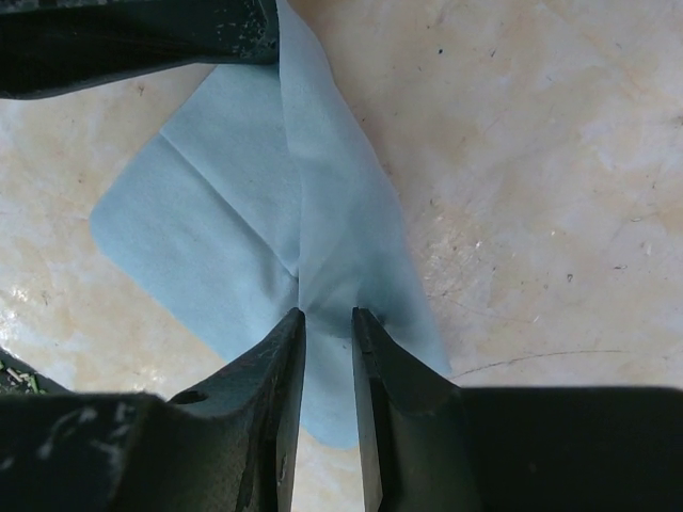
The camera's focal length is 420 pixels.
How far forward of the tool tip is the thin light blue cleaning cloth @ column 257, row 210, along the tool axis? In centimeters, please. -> 2.7
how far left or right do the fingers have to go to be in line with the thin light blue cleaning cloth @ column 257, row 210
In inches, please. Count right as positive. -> -1.0
